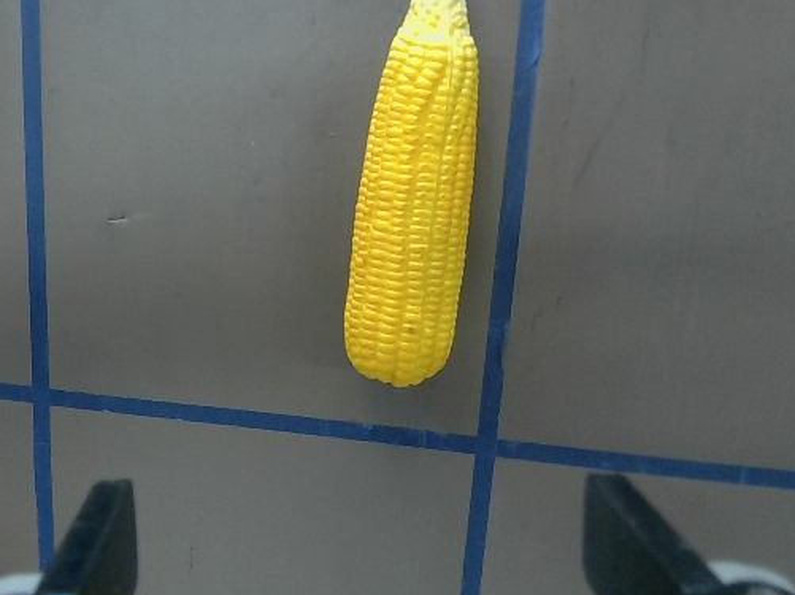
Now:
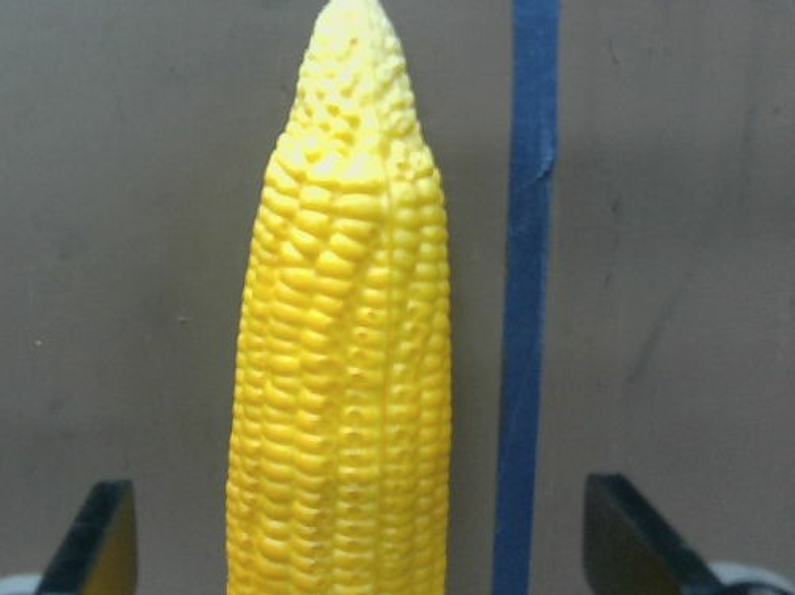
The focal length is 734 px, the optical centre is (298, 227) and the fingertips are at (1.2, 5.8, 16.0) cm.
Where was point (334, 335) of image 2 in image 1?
[420, 116]
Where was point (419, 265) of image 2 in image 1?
[463, 89]
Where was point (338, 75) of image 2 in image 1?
out of view
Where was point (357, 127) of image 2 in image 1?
[439, 20]
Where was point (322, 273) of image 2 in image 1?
[417, 87]
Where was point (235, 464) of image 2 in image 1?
[362, 189]
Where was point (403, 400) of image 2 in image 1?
[450, 153]
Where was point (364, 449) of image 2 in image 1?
[430, 174]
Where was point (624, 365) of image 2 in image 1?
[573, 172]
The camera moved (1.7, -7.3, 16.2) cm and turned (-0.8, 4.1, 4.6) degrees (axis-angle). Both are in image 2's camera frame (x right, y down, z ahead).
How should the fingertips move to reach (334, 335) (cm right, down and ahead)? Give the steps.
In image 1: (420, 116)
Lens distortion: small
Without the rotation = (420, 116) rotated by (0.8, -4.1, -4.6) degrees = (357, 99)
Shift in y = 99 − 335 = -236 px
Pixels from centre = 99 − 227 = -128 px
Depth = (focal length × move down − pixels from centre × move ahead) ÷ shift = (734 × (-7.3) − (-128) × 16.2) ÷ (-236) = (-5358.2 − (-2073.6)) ÷ (-236) = -3284.6 ÷ (-236) = 13.9 cm
Right of the camera = (x − centre x) × depth ÷ focal length = (334 − 298) × 13.9 ÷ 734 = 0.7 cm
Down from the camera = (y − centre y) × depth ÷ focal length = (335 − 227) × 13.9 ÷ 734 = 2.0 cm
Offset = (right, down, depth) − fingertips = (0.7, 2.0, 13.9) − (1.2, 5.8, 16.0) = (-0.5, -3.8, -2.1) cm
Would closing now pinch that exact spot? no
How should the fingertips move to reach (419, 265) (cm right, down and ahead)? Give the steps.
In image 1: (463, 89)
Lens distortion: small
Without the rotation = (463, 89) rotated by (0.8, -4.1, -4.6) degrees = (397, 70)
Shift in y = 70 − 265 = -195 px
Pixels from centre = 70 − 227 = -157 px
Depth = (focal length × move down − pixels from centre × move ahead) ÷ shift = (734 × (-7.3) − (-157) × 16.2) ÷ (-195) = (-5358.2 − (-2543.4)) ÷ (-195) = -2814.8 ÷ (-195) = 14.4 cm
Right of the camera = (x − centre x) × depth ÷ focal length = (419 − 298) × 14.4 ÷ 734 = 2.4 cm
Down from the camera = (y − centre y) × depth ÷ focal length = (265 − 227) × 14.4 ÷ 734 = 0.7 cm
Offset = (right, down, depth) − fingertips = (2.4, 0.7, 14.4) − (1.2, 5.8, 16.0) = (1.2, -5.1, -1.6) cm
Would closing now pinch that exact spot? no
